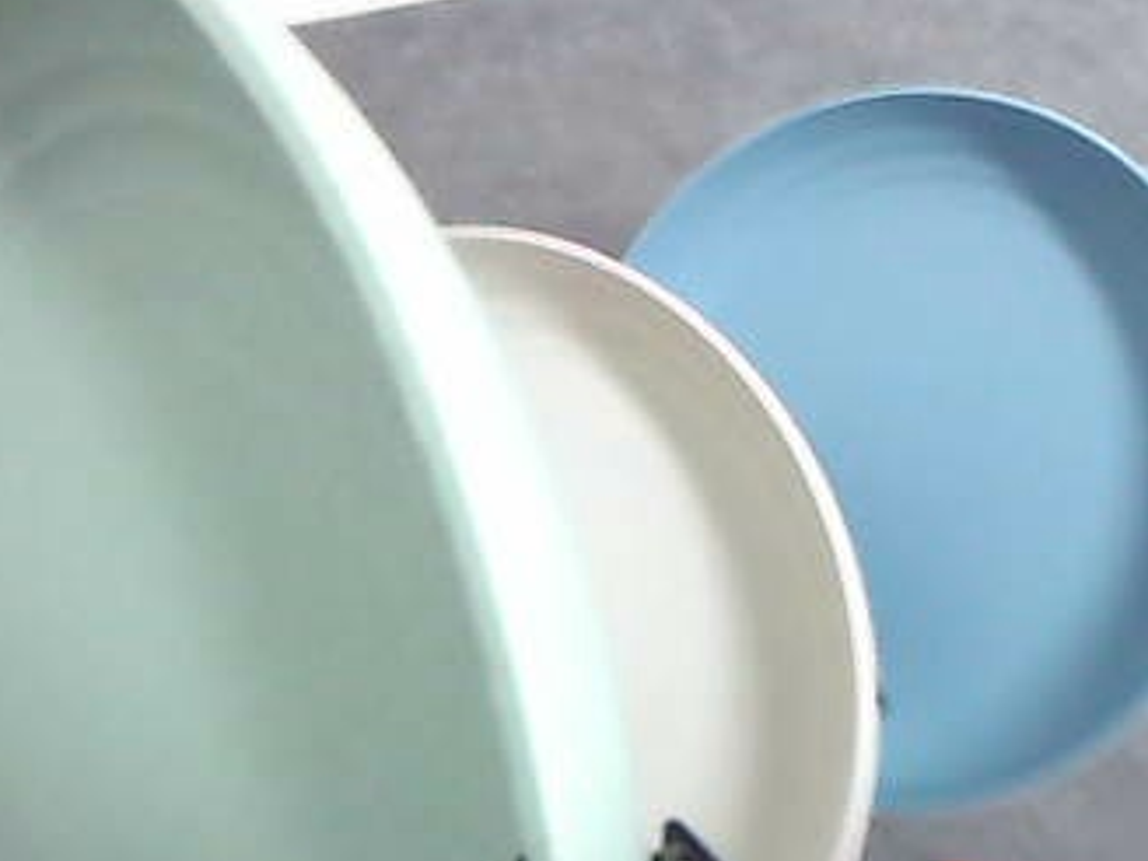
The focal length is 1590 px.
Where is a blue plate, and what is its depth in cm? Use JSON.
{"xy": [985, 309], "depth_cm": 44.4}
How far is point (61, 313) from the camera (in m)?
0.196
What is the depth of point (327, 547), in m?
0.171
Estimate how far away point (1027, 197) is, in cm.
43.3
